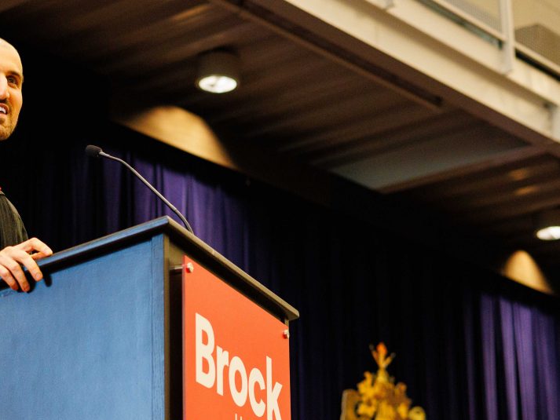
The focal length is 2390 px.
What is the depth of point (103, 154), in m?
5.457
